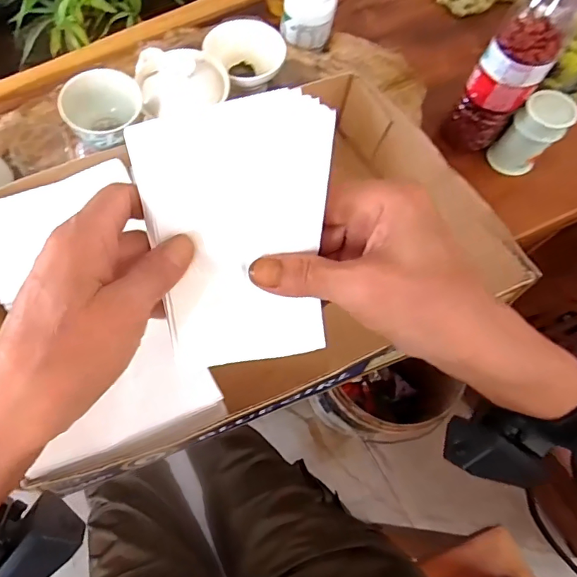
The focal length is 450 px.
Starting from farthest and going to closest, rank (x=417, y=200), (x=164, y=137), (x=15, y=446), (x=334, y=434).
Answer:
(x=334, y=434) > (x=417, y=200) > (x=164, y=137) > (x=15, y=446)

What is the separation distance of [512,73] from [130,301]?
491 millimetres

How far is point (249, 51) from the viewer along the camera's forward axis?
0.522 meters

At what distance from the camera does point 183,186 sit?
239mm

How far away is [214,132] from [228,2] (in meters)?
0.548

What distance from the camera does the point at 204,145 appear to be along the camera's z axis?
0.781 ft

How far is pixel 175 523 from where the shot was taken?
0.624 m

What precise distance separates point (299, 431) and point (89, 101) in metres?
0.929

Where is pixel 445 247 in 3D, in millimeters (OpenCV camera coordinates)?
(74, -18, 256)

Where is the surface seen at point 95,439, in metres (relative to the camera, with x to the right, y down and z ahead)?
(-0.133, 0.104, 0.283)

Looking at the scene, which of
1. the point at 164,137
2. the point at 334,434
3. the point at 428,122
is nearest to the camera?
the point at 164,137

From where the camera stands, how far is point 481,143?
2.036ft

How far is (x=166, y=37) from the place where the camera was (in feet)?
1.949

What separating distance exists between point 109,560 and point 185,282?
0.485m

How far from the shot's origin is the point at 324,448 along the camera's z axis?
1127 mm

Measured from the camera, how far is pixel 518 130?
0.590 m

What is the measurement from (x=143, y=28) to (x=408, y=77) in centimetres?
35.2

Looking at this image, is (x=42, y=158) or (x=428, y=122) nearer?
(x=42, y=158)

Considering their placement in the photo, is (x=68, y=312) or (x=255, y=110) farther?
(x=255, y=110)

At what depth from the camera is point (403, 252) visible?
0.248 meters

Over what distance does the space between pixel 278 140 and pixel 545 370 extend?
7.34 inches

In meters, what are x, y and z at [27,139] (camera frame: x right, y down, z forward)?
(-0.290, -0.164, 0.473)
